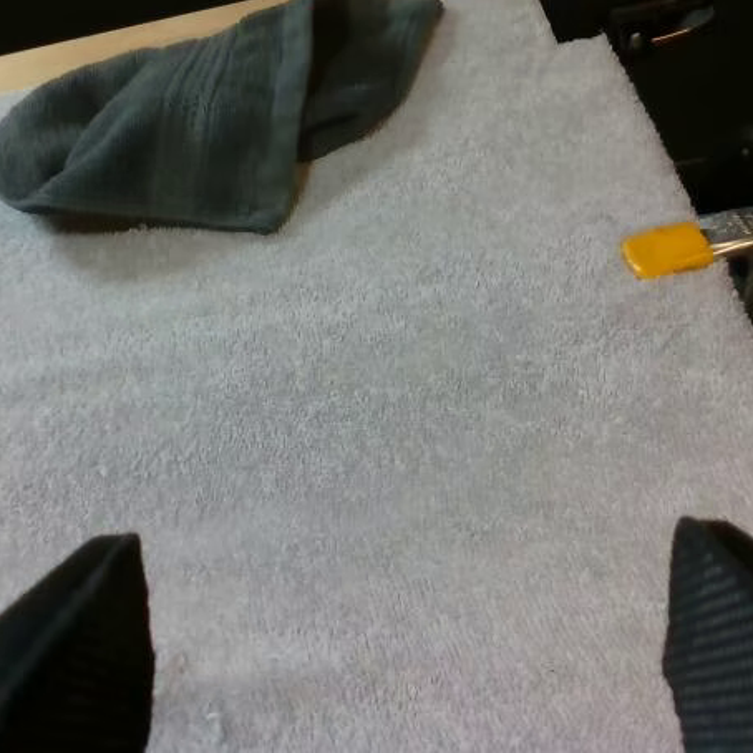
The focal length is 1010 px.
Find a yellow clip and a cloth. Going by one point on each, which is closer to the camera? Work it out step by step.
Yellow clip: pixel (670, 247), depth ~ 43.8 cm
Cloth: pixel (193, 131), depth ~ 51.7 cm
Compare the depths: 43.8 < 51.7
Closer to the camera: yellow clip
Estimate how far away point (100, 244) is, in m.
0.518
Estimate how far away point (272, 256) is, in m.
0.486
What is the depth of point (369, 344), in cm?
43.2
